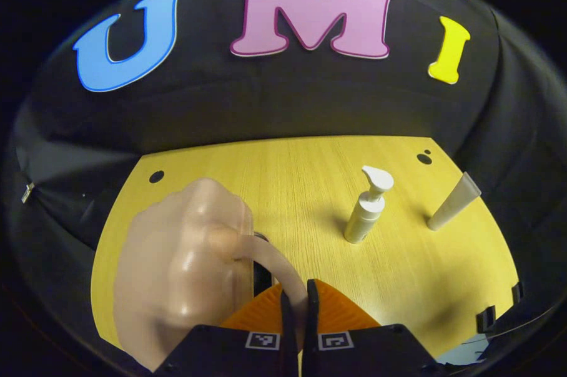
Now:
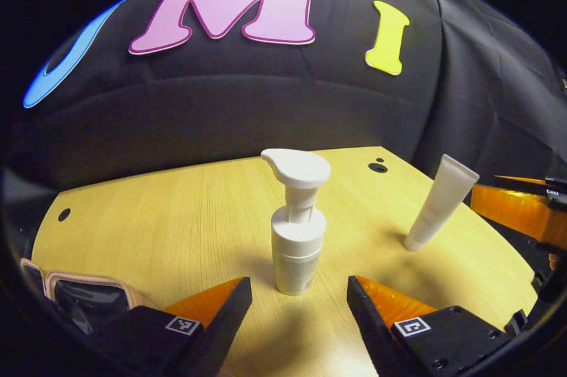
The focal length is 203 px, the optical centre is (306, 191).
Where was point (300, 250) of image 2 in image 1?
[370, 216]
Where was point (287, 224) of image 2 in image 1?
[367, 201]
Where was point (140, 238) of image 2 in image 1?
[242, 198]
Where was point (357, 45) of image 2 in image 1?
[422, 57]
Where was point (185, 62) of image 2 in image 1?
[282, 65]
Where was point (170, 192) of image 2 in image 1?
[264, 162]
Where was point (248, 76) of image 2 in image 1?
[334, 80]
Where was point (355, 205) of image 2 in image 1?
[402, 188]
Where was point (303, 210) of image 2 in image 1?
[376, 197]
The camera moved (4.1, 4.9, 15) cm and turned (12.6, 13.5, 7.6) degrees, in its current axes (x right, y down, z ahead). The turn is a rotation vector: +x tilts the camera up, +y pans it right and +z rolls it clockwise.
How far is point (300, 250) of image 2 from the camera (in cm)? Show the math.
Same point in image 1: (370, 216)
Lens distortion: too large to triangulate
Estimated depth ≈ 15.4 cm
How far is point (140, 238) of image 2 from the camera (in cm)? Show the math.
Same point in image 1: (242, 198)
Lens distortion: too large to triangulate
Estimated depth ≈ 24.7 cm
